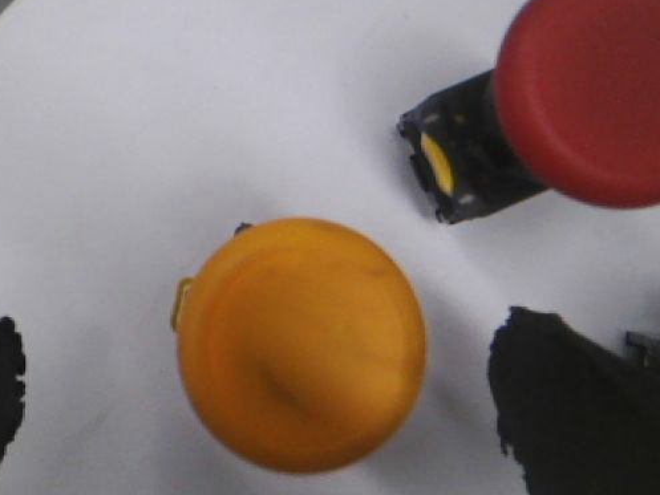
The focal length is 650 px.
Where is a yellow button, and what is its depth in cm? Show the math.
Location: (302, 325)
Opposite edges: (300, 219), (300, 471)
Apparent span = 471 - 219 = 252 px
Physical span ≈ 3.8 cm
Distance = focal length · physical span / apparent span = 650 · 3.8 / 252 = 9.8 cm
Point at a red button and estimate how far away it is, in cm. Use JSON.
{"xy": [588, 68], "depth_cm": 10.1}
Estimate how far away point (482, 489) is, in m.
0.169
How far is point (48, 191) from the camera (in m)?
0.175
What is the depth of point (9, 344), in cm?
9.8
